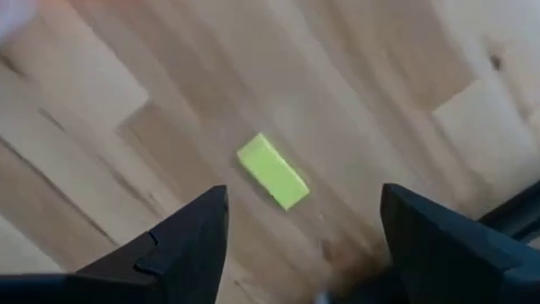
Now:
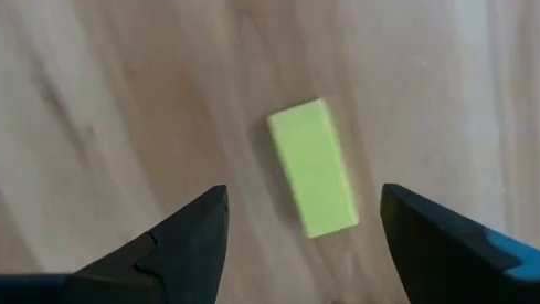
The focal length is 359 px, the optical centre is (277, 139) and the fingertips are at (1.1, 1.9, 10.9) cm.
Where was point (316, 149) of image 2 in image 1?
[268, 160]
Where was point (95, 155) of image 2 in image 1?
[157, 206]
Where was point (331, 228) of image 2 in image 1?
[296, 199]
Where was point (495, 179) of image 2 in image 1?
[379, 136]
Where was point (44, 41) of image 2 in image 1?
[112, 156]
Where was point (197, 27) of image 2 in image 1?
[181, 123]
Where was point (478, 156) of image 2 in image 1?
[362, 128]
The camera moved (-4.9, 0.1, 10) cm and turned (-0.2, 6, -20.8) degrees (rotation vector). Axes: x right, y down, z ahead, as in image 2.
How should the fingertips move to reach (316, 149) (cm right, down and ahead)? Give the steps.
Match in image 1: (268, 160)
Lens distortion: small
Without the rotation = (268, 160) rotated by (0.2, -6, 20.8) degrees = (224, 148)
Shift in x = 224 - 316 = -92 px
Pixels from centre = 224 - 277 = -53 px
Depth = (focal length × move right - pixels from centre × move ahead) / shift = (359 × (-4.9) - (-53) × 10) / (-92) = (-1759.1 - (-530)) / (-92) = -1229.1 / (-92) = 13.4 cm
Right of the camera = (x - centre x) × depth / focal length = (316 - 277) × 13.4 / 359 = 1.5 cm
Down from the camera = (y - centre y) × depth / focal length = (149 - 139) × 13.4 / 359 = 0.4 cm
From the fingertips = (right, down, depth) - fingertips = (1.5, 0.4, 13.4) - (1.1, 1.9, 10.9) = (0.4, -1.5, 2.5) cm
Between the fingers? no
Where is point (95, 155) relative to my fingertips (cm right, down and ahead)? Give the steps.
Match in image 1: (157, 206)
Lens distortion: small
Without the rotation = (157, 206) rotated by (0.2, -6, 20.8) degrees = (98, 152)
Shift in x = 98 - 95 = 3 px, too small to triangulate
Depth ≈ 13.6 cm
Right of the camera = (x - centre x) × depth / focal length = (95 - 277) × 13.6 / 359 = -6.9 cm
Down from the camera = (y - centre y) × depth / focal length = (155 - 139) × 13.6 / 359 = 0.6 cm
From the fingertips = (right, down, depth) - fingertips = (-6.9, 0.6, 13.6) - (1.1, 1.9, 10.9) = (-8.0, -1.3, 2.7) cm
Between the fingers? no
